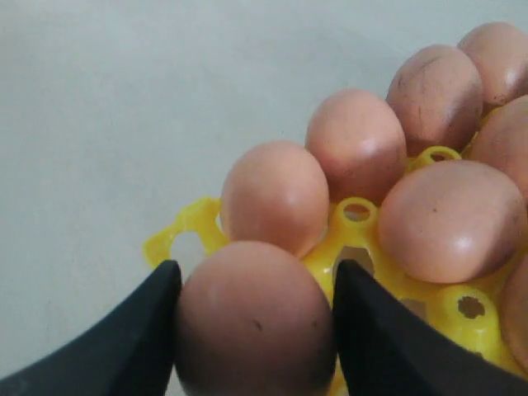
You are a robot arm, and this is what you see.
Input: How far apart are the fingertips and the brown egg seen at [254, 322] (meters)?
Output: 0.029
